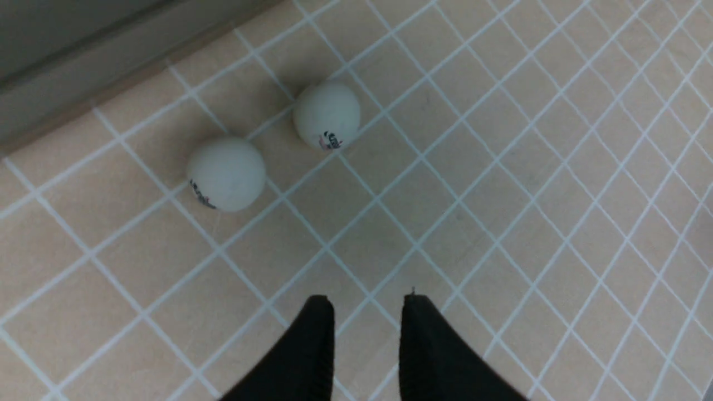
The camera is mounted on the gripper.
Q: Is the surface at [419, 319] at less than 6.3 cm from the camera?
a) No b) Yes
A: a
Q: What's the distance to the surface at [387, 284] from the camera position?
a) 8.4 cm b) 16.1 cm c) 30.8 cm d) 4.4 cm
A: c
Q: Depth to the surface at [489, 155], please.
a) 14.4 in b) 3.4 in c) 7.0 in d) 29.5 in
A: a
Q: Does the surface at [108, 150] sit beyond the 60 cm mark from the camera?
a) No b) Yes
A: a
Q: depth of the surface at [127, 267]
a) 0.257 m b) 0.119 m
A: a
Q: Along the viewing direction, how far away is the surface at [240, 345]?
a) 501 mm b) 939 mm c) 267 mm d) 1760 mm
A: c
